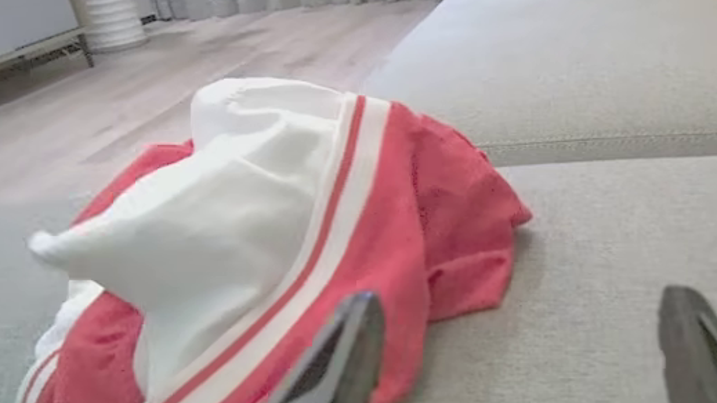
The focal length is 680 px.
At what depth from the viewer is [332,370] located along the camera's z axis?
0.09 m

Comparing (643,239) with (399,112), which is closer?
(399,112)

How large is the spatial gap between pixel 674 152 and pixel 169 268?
491mm

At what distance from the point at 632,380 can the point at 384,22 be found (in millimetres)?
3107

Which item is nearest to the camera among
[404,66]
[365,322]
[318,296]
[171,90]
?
[365,322]

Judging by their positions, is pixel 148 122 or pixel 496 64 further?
pixel 148 122

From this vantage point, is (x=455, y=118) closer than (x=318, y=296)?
No

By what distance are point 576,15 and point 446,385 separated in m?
0.81

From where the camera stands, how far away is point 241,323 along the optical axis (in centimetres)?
25.6

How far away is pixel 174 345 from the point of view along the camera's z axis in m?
0.25

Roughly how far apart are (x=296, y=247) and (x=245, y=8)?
4032 mm

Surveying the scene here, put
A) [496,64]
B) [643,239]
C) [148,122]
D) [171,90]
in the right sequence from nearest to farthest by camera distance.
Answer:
1. [643,239]
2. [496,64]
3. [148,122]
4. [171,90]

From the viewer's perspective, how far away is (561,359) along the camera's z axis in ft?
0.84

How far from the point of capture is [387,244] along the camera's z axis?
25.7cm

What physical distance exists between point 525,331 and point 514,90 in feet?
1.50

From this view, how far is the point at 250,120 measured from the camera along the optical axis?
0.908ft

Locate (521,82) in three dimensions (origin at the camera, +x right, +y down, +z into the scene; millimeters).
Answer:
(169, -126, 705)

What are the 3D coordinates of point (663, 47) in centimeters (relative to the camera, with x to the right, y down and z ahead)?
(34.5, -17.9, 73.9)

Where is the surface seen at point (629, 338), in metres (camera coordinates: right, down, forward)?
(0.109, 0.056, 0.260)

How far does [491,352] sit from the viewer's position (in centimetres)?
27.1

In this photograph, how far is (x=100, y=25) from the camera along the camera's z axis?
340.4cm

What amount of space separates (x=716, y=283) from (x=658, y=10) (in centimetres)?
76.7

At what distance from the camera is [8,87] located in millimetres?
3095
